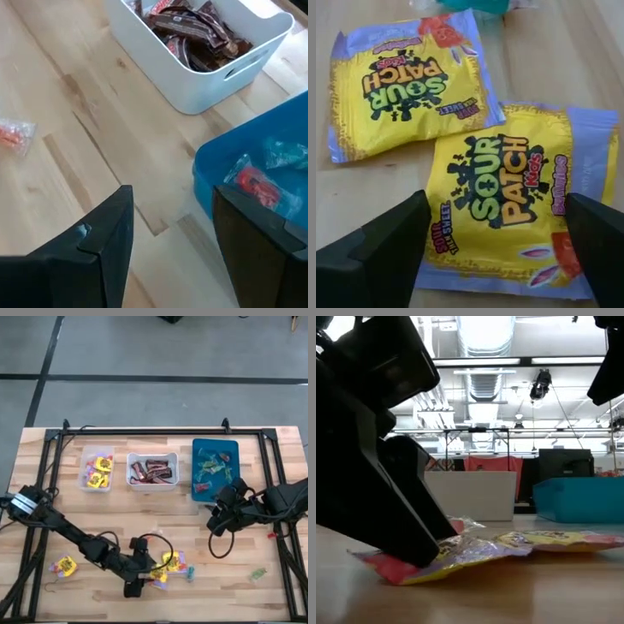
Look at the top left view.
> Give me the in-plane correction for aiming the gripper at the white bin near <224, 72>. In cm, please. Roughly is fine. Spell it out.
right: five centimetres, up: three centimetres
